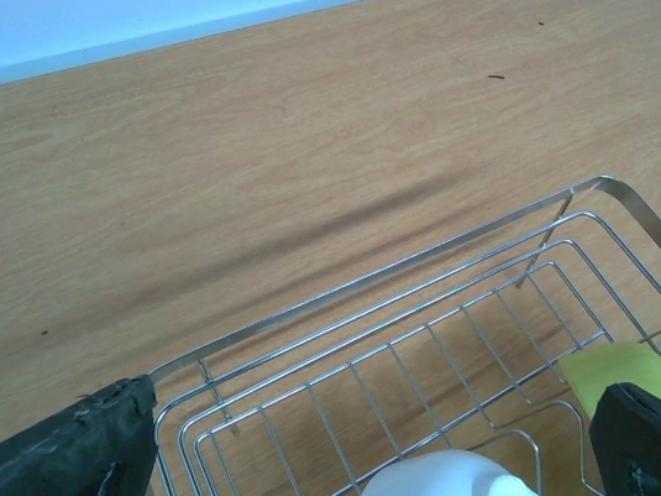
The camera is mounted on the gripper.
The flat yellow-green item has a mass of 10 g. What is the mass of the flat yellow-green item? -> The flat yellow-green item has a mass of 10 g.
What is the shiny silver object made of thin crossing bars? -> It is a metal wire basket.
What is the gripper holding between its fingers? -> Nothing, its fingers are apart
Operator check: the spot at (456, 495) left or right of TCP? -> Right.
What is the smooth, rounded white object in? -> The rounded white object is in the metal wire basket.
